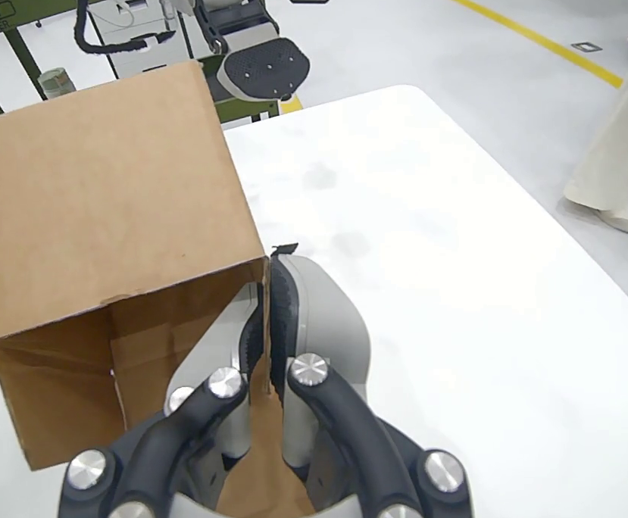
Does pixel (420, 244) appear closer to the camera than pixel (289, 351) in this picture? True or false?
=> False.
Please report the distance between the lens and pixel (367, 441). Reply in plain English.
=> That's 6.8 cm.
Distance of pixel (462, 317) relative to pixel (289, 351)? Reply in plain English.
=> Just about 25.9 cm.
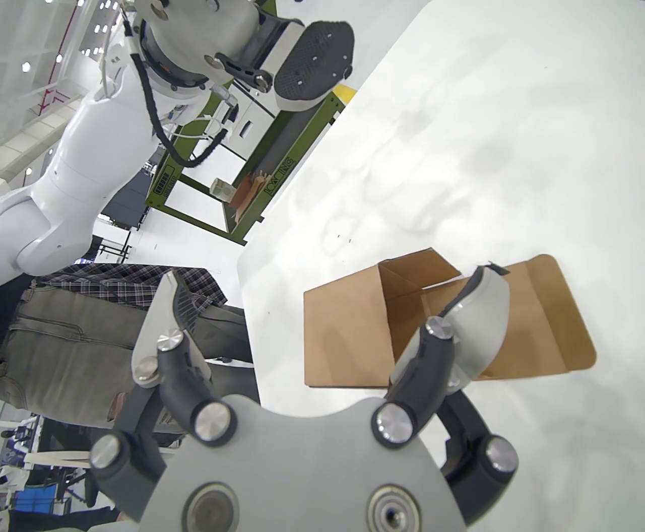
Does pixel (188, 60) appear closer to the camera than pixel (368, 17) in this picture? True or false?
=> True.
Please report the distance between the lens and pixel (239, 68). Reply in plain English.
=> That's 14.5 cm.
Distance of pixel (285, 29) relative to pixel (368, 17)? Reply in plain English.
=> Just about 206.5 cm.
